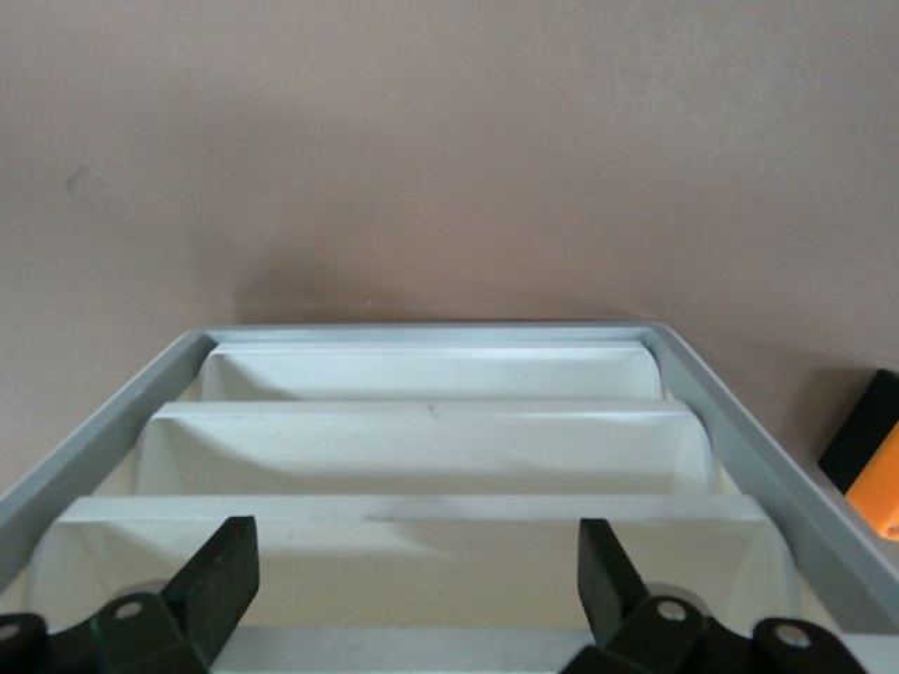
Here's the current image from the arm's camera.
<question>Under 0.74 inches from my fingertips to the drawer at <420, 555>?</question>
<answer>no</answer>
